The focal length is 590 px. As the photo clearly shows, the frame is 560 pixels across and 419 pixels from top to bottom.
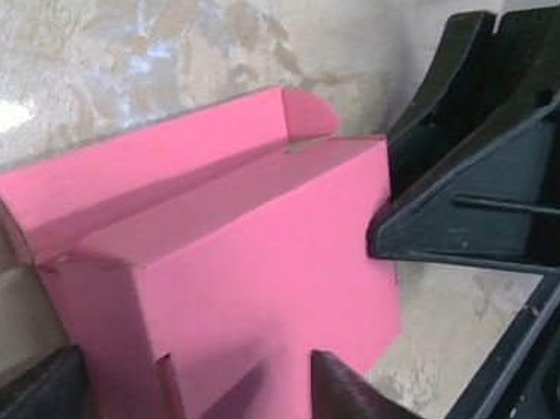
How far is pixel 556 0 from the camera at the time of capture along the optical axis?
26.3 cm

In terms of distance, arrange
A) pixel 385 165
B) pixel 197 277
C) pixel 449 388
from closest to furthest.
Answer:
pixel 197 277 < pixel 385 165 < pixel 449 388

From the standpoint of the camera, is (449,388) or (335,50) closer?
(335,50)

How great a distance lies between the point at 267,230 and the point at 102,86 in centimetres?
7.0

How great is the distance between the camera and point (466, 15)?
0.271m

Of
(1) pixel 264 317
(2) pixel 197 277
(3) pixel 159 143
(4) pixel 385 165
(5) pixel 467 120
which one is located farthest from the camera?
(5) pixel 467 120

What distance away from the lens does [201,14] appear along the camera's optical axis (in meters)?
0.212

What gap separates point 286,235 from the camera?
163 millimetres

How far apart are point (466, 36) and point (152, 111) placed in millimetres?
148

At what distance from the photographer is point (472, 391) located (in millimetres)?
337

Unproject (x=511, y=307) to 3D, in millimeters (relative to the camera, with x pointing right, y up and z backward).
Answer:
(147, -63, -381)

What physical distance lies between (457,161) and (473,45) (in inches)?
2.89

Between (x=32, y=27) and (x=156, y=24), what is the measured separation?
45mm

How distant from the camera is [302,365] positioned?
17.1 centimetres

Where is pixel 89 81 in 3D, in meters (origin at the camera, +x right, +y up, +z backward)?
(-0.057, 0.038, -0.174)

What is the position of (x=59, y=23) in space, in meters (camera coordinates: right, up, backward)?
(-0.064, 0.054, -0.169)

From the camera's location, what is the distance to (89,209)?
6.39 inches

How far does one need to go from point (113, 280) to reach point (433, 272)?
222 millimetres

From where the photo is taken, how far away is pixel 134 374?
0.129 m

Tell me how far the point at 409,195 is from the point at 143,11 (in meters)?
0.109

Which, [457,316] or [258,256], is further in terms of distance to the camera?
[457,316]

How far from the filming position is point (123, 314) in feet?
0.406

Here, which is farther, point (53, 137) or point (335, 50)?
point (335, 50)
